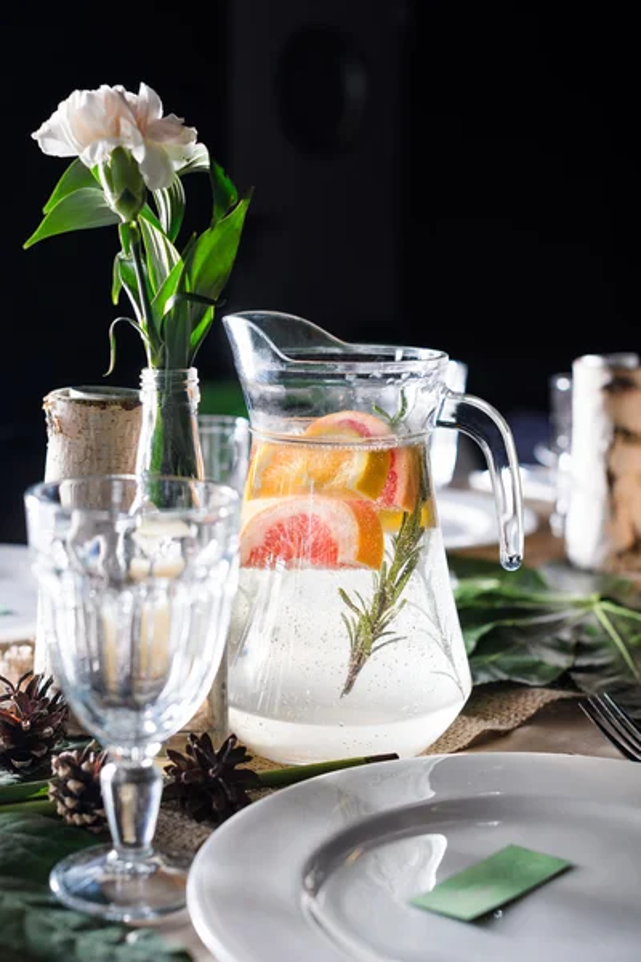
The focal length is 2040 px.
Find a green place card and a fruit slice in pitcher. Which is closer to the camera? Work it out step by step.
Green place card: at (491, 882), depth ≈ 86.2 cm
Fruit slice in pitcher: at (311, 534), depth ≈ 98.5 cm
Comparison: 86.2 < 98.5
Answer: green place card
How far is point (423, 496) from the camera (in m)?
1.01
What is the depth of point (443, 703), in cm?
101.3
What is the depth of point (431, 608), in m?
1.02
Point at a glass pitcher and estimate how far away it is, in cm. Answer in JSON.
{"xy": [348, 545], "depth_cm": 98.4}
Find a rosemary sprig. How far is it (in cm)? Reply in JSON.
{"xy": [383, 597], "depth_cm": 99.3}
